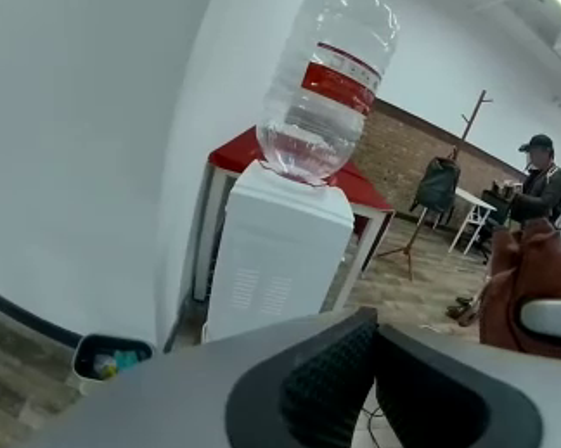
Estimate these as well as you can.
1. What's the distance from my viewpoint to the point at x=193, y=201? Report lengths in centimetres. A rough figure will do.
Roughly 98 cm
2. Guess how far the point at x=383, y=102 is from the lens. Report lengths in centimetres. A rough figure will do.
Roughly 271 cm
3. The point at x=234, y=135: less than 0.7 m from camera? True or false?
False
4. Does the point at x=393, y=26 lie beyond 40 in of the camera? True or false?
False
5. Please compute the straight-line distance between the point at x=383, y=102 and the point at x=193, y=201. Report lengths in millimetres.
Roughly 2643 mm
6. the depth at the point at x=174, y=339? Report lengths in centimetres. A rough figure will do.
Roughly 109 cm
